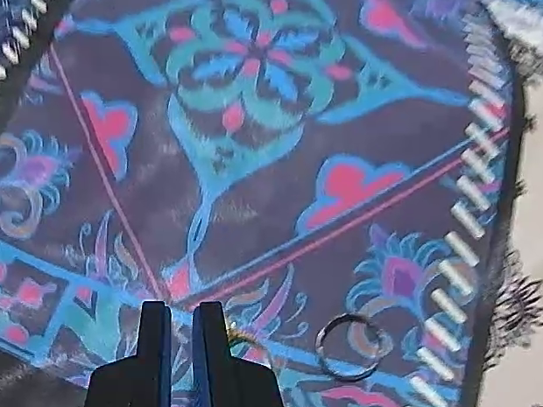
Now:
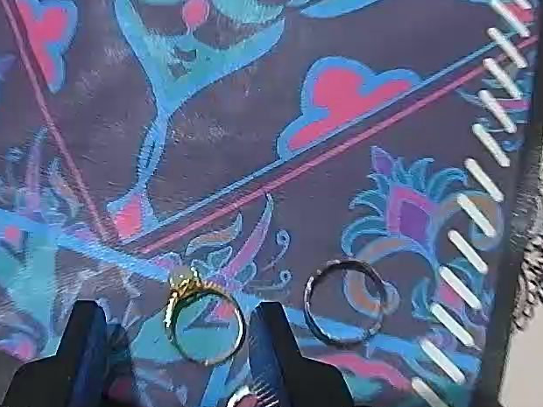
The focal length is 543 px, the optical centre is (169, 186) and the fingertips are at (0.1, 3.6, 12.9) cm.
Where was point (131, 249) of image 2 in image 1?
[181, 306]
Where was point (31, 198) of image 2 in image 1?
[99, 264]
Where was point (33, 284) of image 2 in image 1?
[101, 333]
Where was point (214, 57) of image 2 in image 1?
[248, 155]
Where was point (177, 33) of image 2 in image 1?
[219, 136]
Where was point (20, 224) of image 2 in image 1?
[90, 285]
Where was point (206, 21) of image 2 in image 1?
[241, 126]
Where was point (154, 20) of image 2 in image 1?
[200, 124]
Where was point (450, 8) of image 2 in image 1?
[435, 111]
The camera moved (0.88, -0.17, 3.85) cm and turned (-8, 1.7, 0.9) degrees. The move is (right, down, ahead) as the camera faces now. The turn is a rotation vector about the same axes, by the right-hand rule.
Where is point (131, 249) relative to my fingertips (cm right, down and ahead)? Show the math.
In image 1: (181, 306)
Lens distortion: small
Corrected for the turn = (181, 306) rotated by (8, -1.7, -0.9) degrees = (166, 228)
Shift in x = 166 − 131 = 35 px
Pixels from centre = 166 − 169 = -3 px
Depth = (focal length × move right − pixels from centre × move ahead) / shift = (543 × 0.88 − (-3) × 3.85) / 35 = (477.84 − (-11.55)) / 35 = 489.39 / 35 = 14.0 cm
Right of the camera = (x − centre x) × depth / focal length = (131 − 169) × 14.0 / 543 = -1.0 cm
Down from the camera = (y − centre y) × depth / focal length = (249 − 186) × 14.0 / 543 = 1.6 cm
From the fingertips = (right, down, depth) − fingertips = (-1.0, 1.6, 14.0) − (0.1, 3.6, 12.9) = (-1.1, -2.0, 1.1) cm
Would the fingertips close on that exact spot? no
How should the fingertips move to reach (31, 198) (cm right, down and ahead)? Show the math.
In image 1: (99, 264)
Lens distortion: small
Corrected for the turn = (99, 264) rotated by (8, -1.7, -0.9) degrees = (84, 189)
Shift in x = 84 − 31 = 53 px
Pixels from centre = 84 − 169 = -85 px
Depth = (focal length × move right − pixels from centre × move ahead) / shift = (543 × 0.88 − (-85) × 3.85) / 53 = (477.84 − (-327.25)) / 53 = 805.09 / 53 = 15.2 cm
Right of the camera = (x − centre x) × depth / focal length = (31 − 169) × 15.2 / 543 = -3.9 cm
Down from the camera = (y − centre y) × depth / focal length = (198 − 186) × 15.2 / 543 = 0.3 cm
From the fingertips = (right, down, depth) − fingertips = (-3.9, 0.3, 15.2) − (0.1, 3.6, 12.9) = (-4.0, -3.3, 2.3) cm
Would the fingertips close on that exact spot? no
